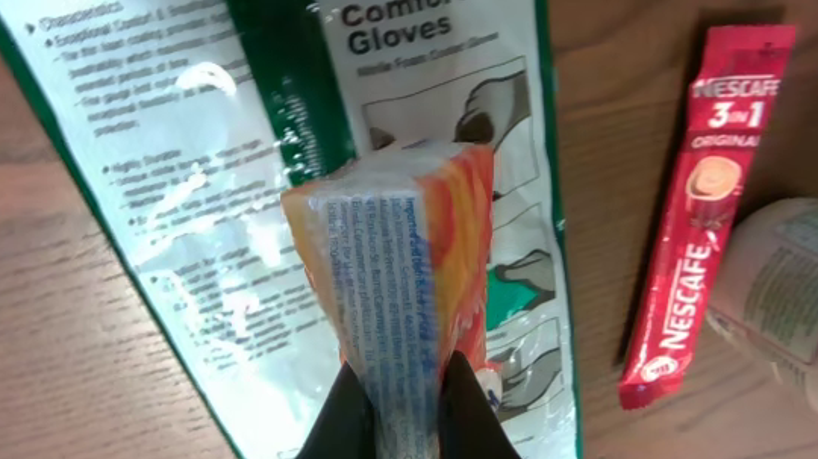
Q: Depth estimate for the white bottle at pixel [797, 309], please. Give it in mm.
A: 163
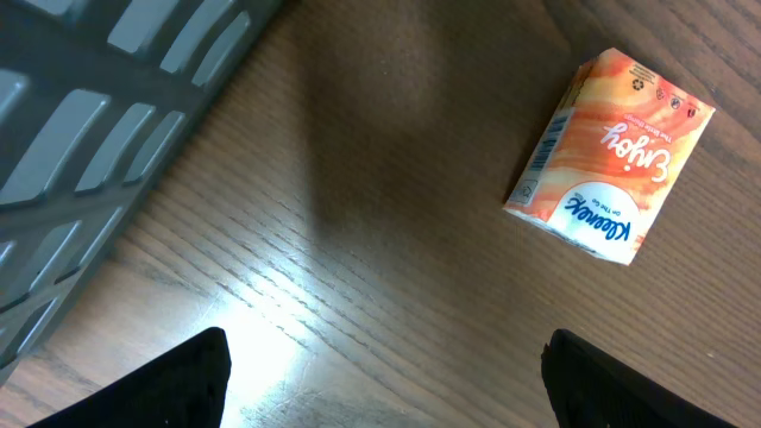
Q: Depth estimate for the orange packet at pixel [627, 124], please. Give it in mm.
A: 153
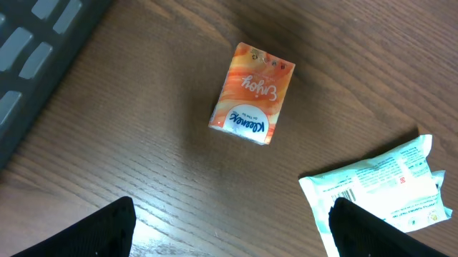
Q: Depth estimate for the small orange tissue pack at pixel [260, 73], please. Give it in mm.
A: 193
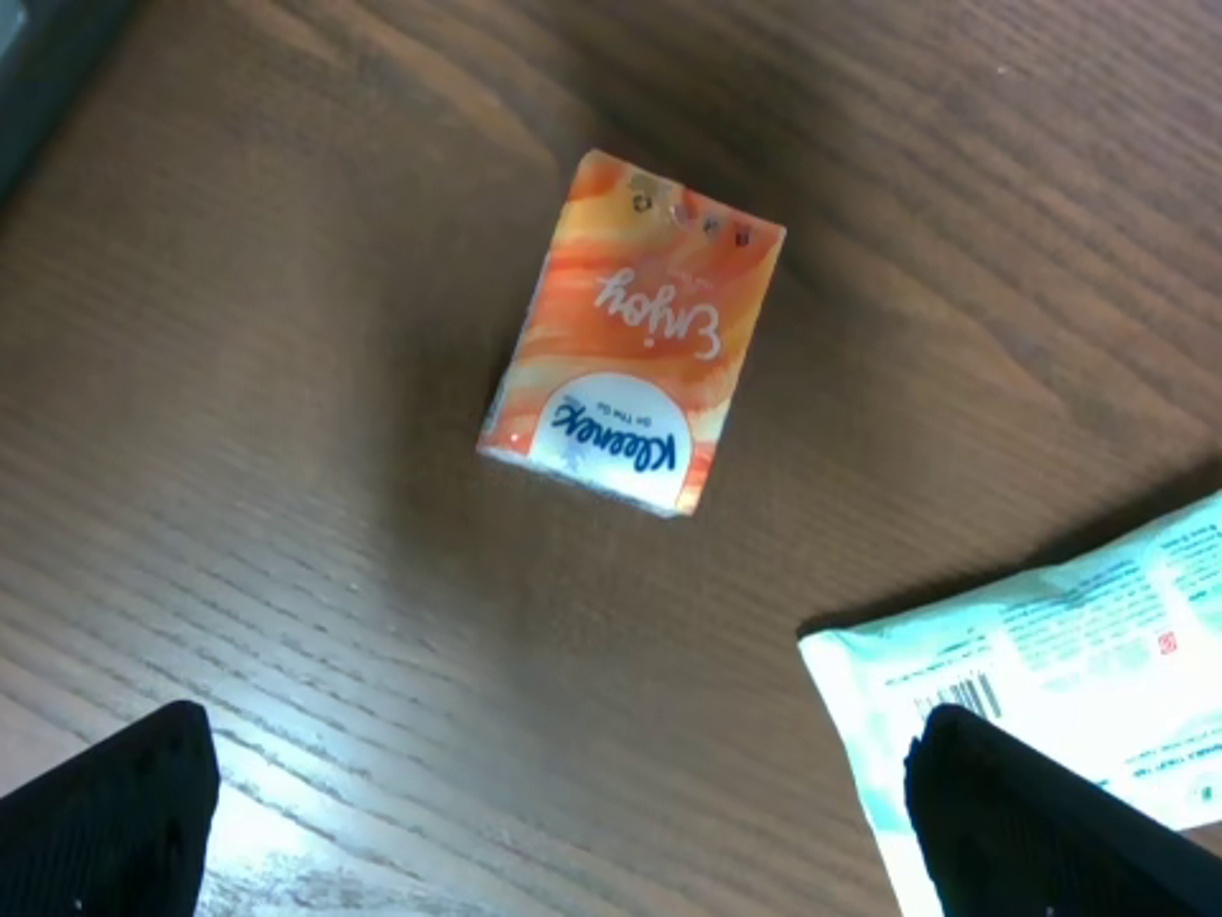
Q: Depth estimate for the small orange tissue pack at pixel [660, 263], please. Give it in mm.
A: 193
